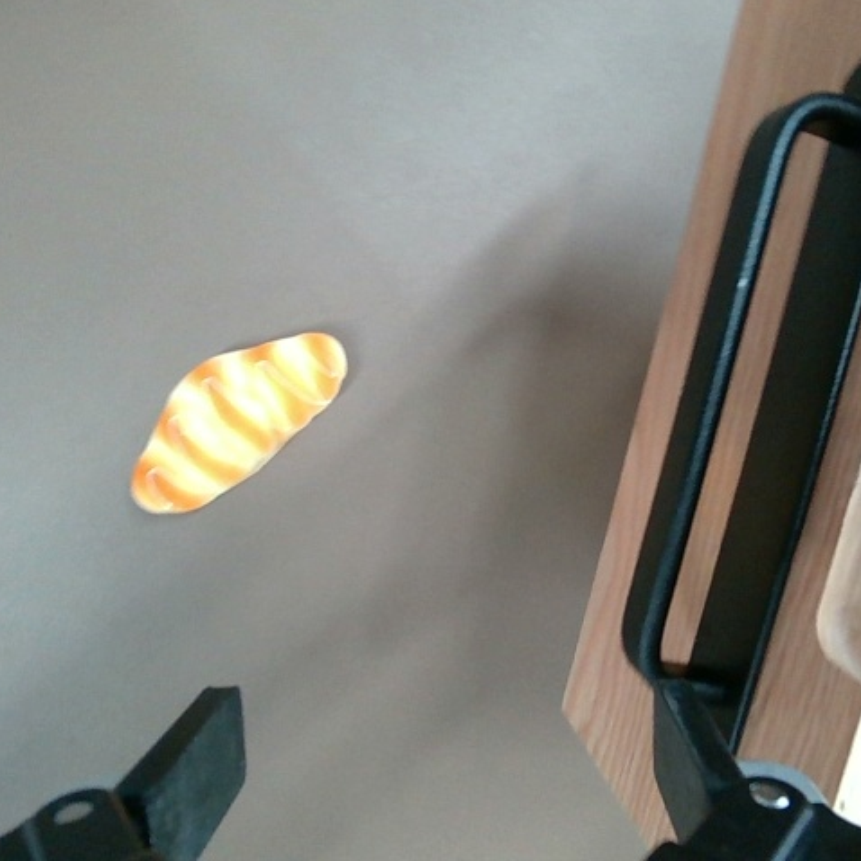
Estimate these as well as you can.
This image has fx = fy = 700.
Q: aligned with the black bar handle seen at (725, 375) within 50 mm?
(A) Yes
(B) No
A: B
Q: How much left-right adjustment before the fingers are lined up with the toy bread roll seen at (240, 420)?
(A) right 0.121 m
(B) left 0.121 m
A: B
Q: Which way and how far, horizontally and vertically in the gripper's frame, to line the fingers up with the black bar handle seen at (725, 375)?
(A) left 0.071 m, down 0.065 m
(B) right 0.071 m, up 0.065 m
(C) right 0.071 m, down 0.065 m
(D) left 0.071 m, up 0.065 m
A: B
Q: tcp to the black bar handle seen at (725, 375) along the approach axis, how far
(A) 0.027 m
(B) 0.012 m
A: A
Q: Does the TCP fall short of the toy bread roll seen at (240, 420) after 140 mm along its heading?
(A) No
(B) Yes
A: B
